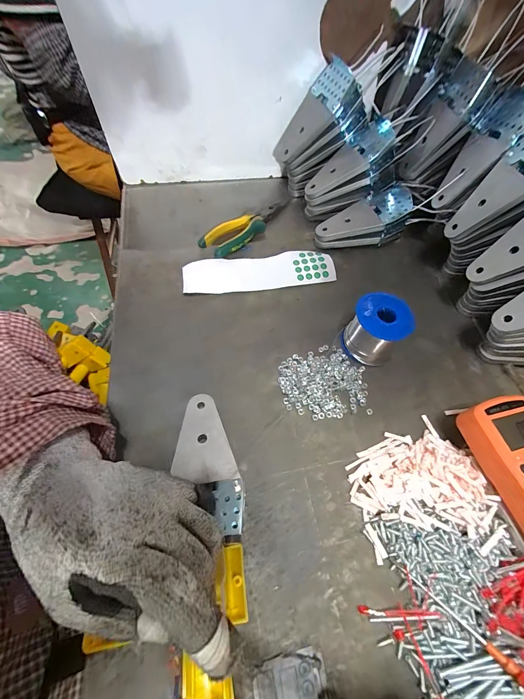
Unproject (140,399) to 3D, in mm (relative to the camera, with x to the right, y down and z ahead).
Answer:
(-135, 56, 320)

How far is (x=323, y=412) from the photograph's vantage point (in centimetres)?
32.3

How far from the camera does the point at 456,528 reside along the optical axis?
0.26 metres

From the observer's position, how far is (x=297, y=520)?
273 mm

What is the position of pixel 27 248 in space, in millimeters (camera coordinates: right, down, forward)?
(-1224, -529, 1493)

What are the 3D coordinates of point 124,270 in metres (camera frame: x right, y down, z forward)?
(-0.195, -0.112, 0.405)

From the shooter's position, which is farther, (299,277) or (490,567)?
(299,277)

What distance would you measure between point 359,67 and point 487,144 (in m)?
0.21

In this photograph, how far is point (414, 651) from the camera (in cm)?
22.9

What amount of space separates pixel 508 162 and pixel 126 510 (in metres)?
0.51

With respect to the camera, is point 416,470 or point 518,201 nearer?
point 416,470

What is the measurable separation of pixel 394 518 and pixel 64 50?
3.201 feet

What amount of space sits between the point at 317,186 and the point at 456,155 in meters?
0.20

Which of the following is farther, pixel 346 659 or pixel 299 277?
pixel 299 277

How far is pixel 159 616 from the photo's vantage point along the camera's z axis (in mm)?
120

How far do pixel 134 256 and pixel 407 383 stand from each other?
41.2cm

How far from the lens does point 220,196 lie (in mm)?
516

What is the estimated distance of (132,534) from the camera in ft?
0.45

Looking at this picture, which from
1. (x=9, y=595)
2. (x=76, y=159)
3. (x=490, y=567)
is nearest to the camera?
(x=9, y=595)

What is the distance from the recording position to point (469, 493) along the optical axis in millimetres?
263

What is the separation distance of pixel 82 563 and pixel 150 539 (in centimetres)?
2.9

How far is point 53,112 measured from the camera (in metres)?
0.77

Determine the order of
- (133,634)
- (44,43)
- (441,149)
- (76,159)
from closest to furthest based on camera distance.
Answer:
(133,634)
(441,149)
(44,43)
(76,159)
